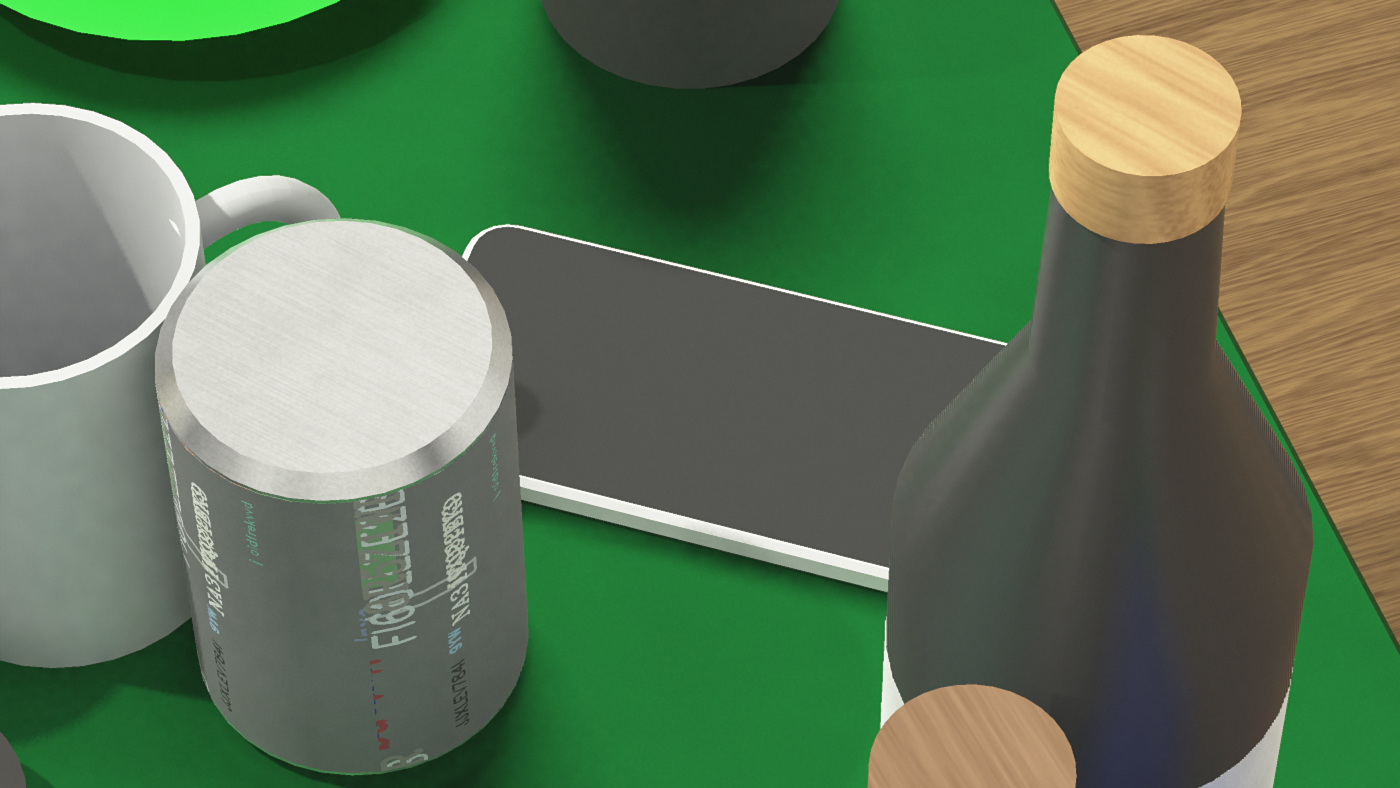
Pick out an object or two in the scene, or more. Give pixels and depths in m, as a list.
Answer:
- phone [715,401]: 1.090 m
- bottle [1115,464]: 0.803 m

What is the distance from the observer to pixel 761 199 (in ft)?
3.733

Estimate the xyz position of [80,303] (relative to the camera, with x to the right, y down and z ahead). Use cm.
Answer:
(-14.1, -2.1, 107.2)

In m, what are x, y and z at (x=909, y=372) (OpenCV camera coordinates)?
(0.049, -0.005, 1.095)

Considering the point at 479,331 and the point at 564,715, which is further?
the point at 564,715

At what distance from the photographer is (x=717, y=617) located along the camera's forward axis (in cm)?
106.3

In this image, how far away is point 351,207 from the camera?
3.730 ft

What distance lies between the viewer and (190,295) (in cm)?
98.0

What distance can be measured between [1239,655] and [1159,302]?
84 millimetres

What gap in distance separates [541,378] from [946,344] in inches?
3.73

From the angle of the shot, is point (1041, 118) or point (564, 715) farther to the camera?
point (1041, 118)

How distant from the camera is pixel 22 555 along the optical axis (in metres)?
1.021

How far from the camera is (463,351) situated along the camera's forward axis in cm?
97.0

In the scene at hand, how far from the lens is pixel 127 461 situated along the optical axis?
1.006 meters

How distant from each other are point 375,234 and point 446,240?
0.141 m

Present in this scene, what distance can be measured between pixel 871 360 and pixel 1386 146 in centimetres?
97.8

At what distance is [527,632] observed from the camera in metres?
1.051
